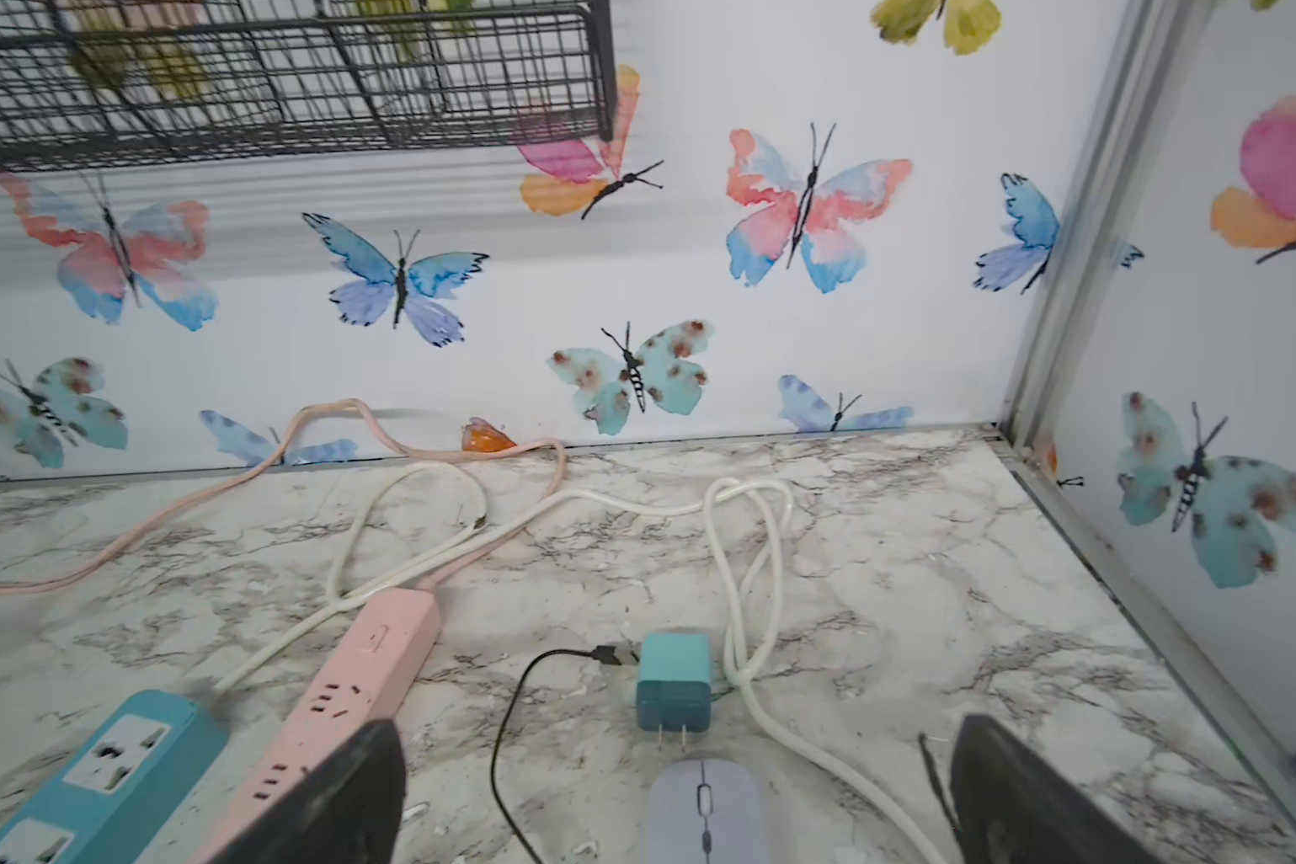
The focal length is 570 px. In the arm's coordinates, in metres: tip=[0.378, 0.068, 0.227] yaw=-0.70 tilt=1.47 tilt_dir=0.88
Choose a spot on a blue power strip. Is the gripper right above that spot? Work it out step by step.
Blue power strip: pixel (55, 861)
Going straight down, the gripper lands: below the image
Error right in the image ~ -0.279 m
Error up in the image ~ 0.059 m
Image right, in the arm's axes = (cos(yaw), sin(yaw)) = (cos(-0.70), sin(-0.70)) = (0.765, -0.644)
Image up, in the arm's axes = (-sin(yaw), cos(yaw)) = (0.644, 0.765)
Move = error right * image right + error up * image up = -0.279 * (0.765, -0.644) + 0.059 * (0.644, 0.765) = (-0.175, 0.225) m
Target = tip + move = (0.378, 0.068) + (-0.175, 0.225) = (0.203, 0.293) m
Length of the move = sqrt((-0.175)**2 + 0.225**2) = 0.285 m
Lined up (within 0.02 m)? 0.285 >= 0.02, so no
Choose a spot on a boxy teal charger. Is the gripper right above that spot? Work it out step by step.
Boxy teal charger: pixel (672, 681)
Going straight down, the gripper lands: below the image
Error right in the image ~ -0.005 m
Error up in the image ~ 0.141 m
Image right, in the arm's axes = (cos(yaw), sin(yaw)) = (cos(-0.70), sin(-0.70)) = (0.765, -0.644)
Image up, in the arm's axes = (-sin(yaw), cos(yaw)) = (0.644, 0.765)
Move = error right * image right + error up * image up = -0.005 * (0.765, -0.644) + 0.141 * (0.644, 0.765) = (0.087, 0.111) m
Target = tip + move = (0.378, 0.068) + (0.087, 0.111) = (0.465, 0.179) m
Length of the move = sqrt(0.087**2 + 0.111**2) = 0.141 m
Lined up (within 0.02 m)? 0.141 >= 0.02, so no
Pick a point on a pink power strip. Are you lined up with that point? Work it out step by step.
Pink power strip: pixel (358, 689)
Going straight down, the gripper lands: below the image
Error right in the image ~ -0.180 m
Error up in the image ~ 0.138 m
Image right, in the arm's axes = (cos(yaw), sin(yaw)) = (cos(-0.70), sin(-0.70)) = (0.765, -0.644)
Image up, in the arm's axes = (-sin(yaw), cos(yaw)) = (0.644, 0.765)
Move = error right * image right + error up * image up = -0.180 * (0.765, -0.644) + 0.138 * (0.644, 0.765) = (-0.049, 0.221) m
Target = tip + move = (0.378, 0.068) + (-0.049, 0.221) = (0.329, 0.289) m
Length of the move = sqrt((-0.049)**2 + 0.221**2) = 0.226 m
Lined up (within 0.02 m)? 0.226 >= 0.02, so no
